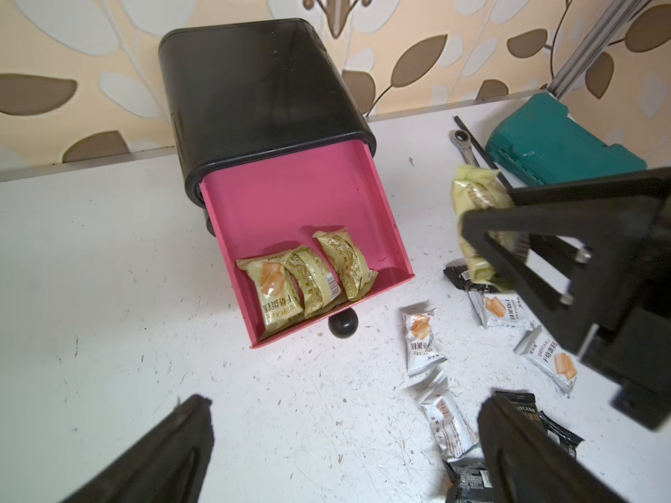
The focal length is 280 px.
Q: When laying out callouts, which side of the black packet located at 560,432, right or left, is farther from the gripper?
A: Right.
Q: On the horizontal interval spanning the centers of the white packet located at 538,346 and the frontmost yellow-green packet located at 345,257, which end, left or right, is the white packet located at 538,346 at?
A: Right.
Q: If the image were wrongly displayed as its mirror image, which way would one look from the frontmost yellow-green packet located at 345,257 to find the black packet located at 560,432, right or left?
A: Left.
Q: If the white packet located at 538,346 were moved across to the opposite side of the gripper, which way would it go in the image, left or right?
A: Left.
